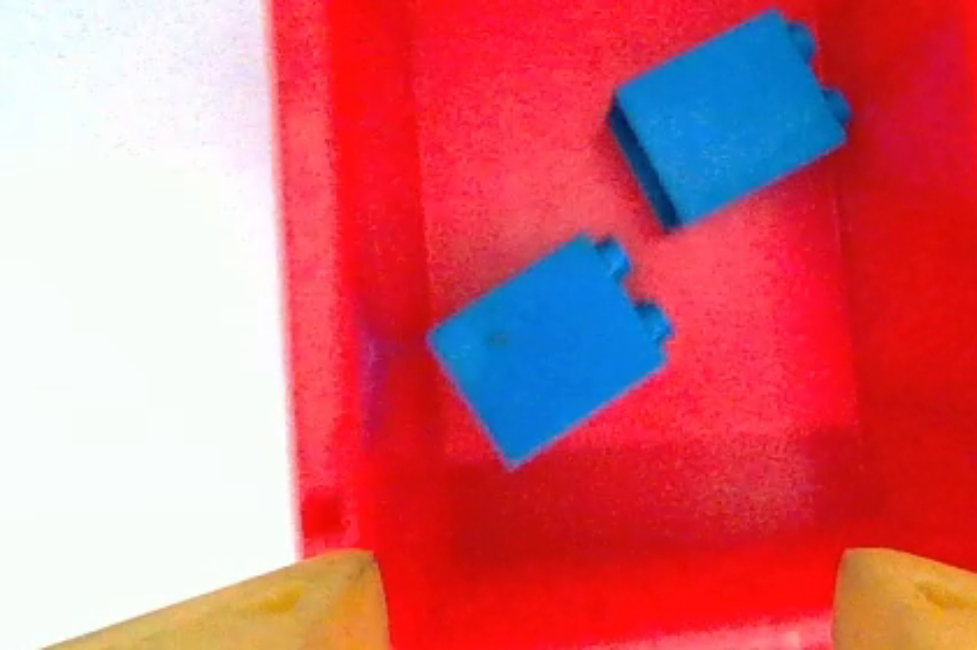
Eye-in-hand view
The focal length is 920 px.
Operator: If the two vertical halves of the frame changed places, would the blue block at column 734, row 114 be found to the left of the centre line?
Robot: Yes
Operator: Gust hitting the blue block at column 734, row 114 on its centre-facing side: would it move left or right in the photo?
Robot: Right
